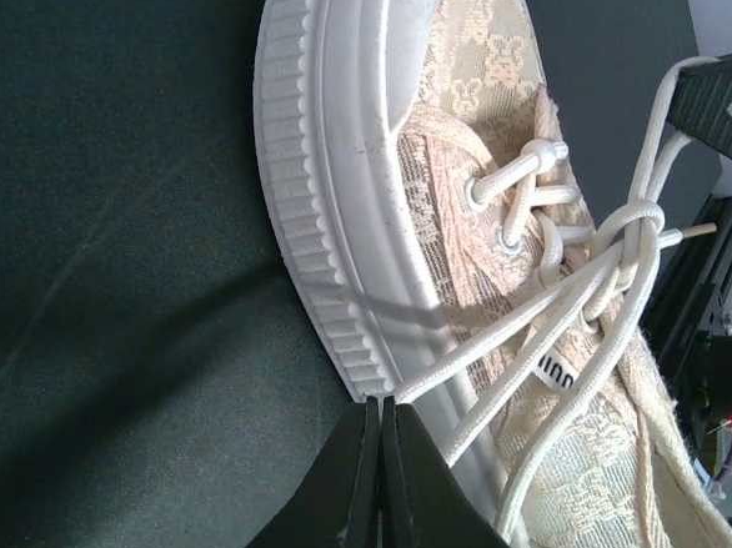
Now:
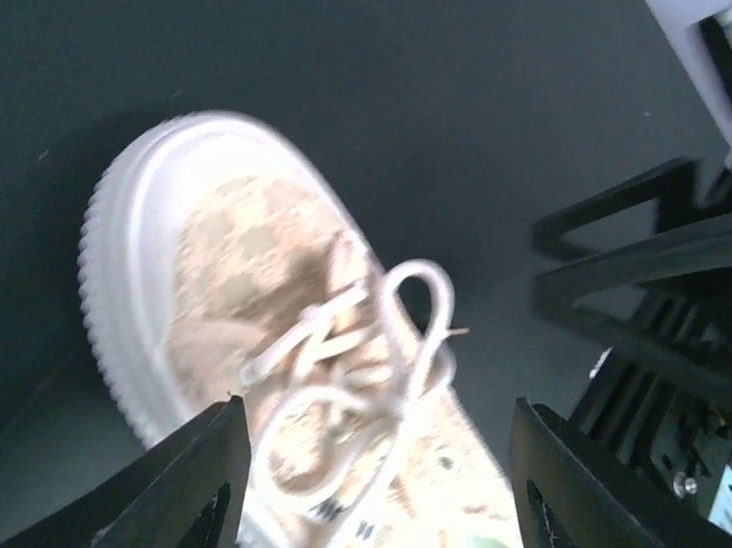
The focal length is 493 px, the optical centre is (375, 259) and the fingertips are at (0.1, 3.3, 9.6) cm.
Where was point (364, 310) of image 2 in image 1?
[560, 171]
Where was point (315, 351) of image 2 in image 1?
[531, 193]
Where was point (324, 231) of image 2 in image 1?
[530, 76]
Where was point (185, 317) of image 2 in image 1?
[429, 102]
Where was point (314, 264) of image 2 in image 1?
[505, 112]
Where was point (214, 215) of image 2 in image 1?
[461, 1]
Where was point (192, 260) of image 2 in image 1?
[439, 40]
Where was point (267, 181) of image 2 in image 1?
out of view
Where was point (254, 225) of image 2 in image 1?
[475, 38]
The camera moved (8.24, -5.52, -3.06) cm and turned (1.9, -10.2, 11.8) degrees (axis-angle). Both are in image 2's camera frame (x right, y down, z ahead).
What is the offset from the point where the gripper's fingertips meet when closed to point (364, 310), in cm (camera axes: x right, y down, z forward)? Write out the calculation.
Match in image 1: (560, 171)
Lens distortion: small
Corrected for the turn = (560, 171) rotated by (-1.9, 10.2, -11.8) degrees = (643, 133)
Shift in x = 643 - 364 = 279 px
Pixels from centre = 643 - 375 = 268 px
Depth = (focal length * move right - pixels from centre * move ahead) / shift = (493 * 8.24 - 268 * (-3.06)) / 279 = (4062.32 - (-820.08)) / 279 = 4882.4 / 279 = 17.5 cm
Right of the camera = (x - centre x) * depth / focal length = (364 - 375) * 17.5 / 493 = -0.4 cm
Down from the camera = (y - centre y) * depth / focal length = (310 - 259) * 17.5 / 493 = 1.8 cm
Offset = (right, down, depth) - fingertips = (-0.4, 1.8, 17.5) - (0.1, 3.3, 9.6) = (-0.5, -1.5, 7.9) cm
If I closed now, would that point be between the fingertips? no
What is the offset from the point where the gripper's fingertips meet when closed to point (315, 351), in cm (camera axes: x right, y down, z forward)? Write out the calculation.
Match in image 1: (531, 193)
Lens distortion: small
Corrected for the turn = (531, 193) rotated by (-1.9, 10.2, -11.8) degrees = (616, 163)
Shift in x = 616 - 315 = 301 px
Pixels from centre = 616 - 375 = 241 px
Depth = (focal length * move right - pixels from centre * move ahead) / shift = (493 * 8.24 - 241 * (-3.06)) / 301 = (4062.32 - (-737.46)) / 301 = 4799.78 / 301 = 15.9 cm
Right of the camera = (x - centre x) * depth / focal length = (315 - 375) * 15.9 / 493 = -1.9 cm
Down from the camera = (y - centre y) * depth / focal length = (351 - 259) * 15.9 / 493 = 3.0 cm
Offset = (right, down, depth) - fingertips = (-1.9, 3.0, 15.9) - (0.1, 3.3, 9.6) = (-2.0, -0.3, 6.3) cm
If I closed now, would that point be between the fingertips? no
